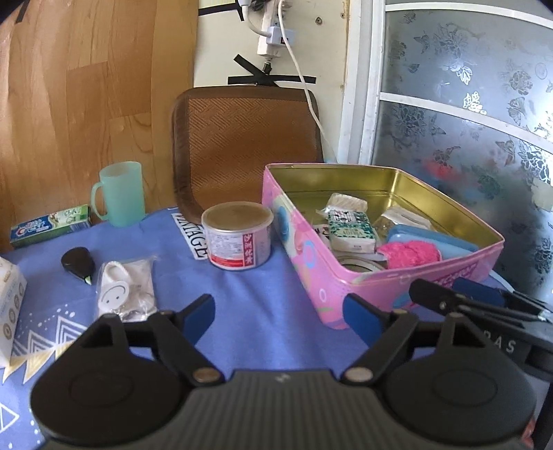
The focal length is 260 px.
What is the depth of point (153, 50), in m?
0.342
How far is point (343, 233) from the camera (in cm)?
30.5
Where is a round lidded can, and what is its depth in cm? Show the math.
Pixel: (238, 239)
Edges: (206, 237), (271, 234)
Apparent size = sqrt((271 - 206)^2 + (237 - 234)^2) = 65 px
Real size: about 7.4 cm
Distance from the camera = focal length * real size / apparent size = 260 * 7.4 / 65 = 29.6 cm
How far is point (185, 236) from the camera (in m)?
0.350
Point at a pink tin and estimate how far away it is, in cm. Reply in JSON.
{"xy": [346, 273], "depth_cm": 19.7}
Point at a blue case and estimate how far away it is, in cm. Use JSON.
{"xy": [436, 241], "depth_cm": 28.0}
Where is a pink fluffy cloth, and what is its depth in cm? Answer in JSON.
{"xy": [410, 254], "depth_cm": 26.1}
